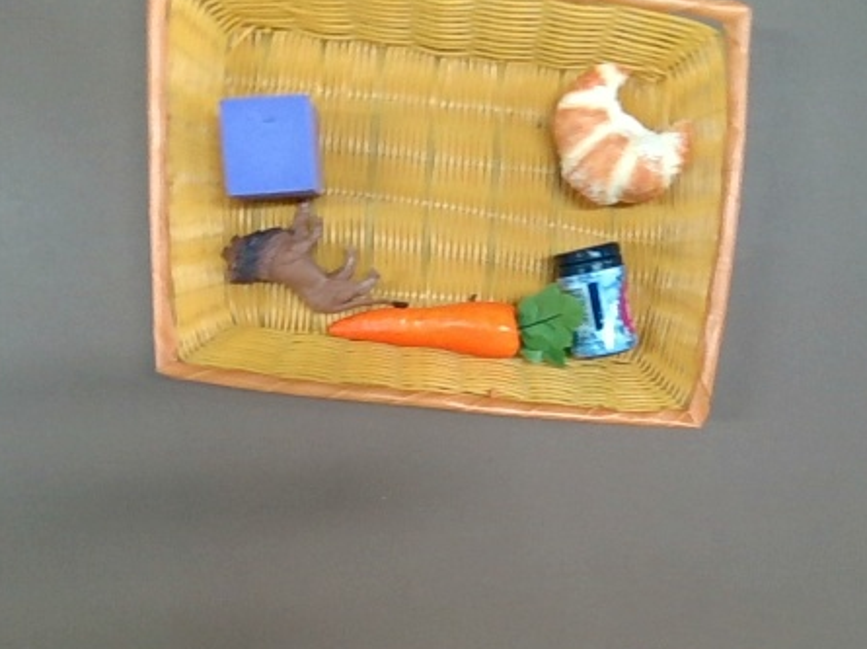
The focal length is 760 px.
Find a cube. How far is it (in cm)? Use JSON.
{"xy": [269, 135], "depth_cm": 50.0}
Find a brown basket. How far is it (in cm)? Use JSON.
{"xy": [435, 69], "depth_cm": 55.3}
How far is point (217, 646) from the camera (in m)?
0.625
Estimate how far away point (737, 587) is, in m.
0.625
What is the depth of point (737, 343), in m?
0.593
